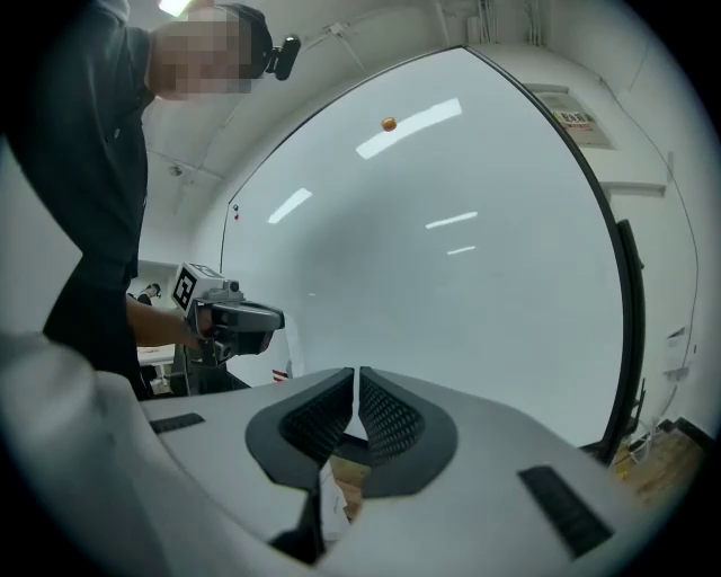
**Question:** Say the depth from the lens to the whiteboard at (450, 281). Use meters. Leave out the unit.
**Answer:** 0.212

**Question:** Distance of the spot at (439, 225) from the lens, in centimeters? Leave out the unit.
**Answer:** 22.1

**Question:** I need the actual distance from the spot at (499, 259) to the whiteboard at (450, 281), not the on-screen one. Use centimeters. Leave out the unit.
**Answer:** 7.0

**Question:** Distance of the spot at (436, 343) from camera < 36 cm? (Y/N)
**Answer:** Y

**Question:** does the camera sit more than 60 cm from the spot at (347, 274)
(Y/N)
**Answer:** N

